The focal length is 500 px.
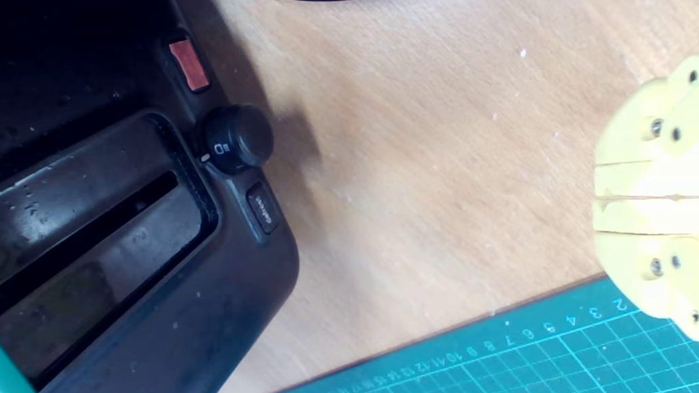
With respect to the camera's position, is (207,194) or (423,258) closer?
(207,194)

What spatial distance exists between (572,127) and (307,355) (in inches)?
11.38

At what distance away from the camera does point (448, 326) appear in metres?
0.355

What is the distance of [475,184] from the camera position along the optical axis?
29.5cm

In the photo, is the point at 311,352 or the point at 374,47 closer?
the point at 374,47

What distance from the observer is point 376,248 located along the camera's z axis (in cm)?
34.8

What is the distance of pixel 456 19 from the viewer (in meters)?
0.257

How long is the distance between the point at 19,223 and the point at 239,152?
110 millimetres

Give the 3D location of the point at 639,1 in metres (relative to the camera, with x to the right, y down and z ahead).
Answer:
(0.124, -0.084, 0.224)

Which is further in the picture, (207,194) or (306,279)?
(306,279)

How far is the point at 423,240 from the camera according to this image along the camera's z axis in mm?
329

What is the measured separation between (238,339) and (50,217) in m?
0.124

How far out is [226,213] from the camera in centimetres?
27.0

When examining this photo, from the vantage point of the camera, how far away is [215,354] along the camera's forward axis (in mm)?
258

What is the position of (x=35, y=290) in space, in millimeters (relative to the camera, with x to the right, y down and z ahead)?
(-117, 35, 180)

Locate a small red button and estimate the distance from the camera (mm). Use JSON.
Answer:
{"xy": [189, 64], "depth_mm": 266}

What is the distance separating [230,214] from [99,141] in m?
0.082

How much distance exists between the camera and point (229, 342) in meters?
0.267
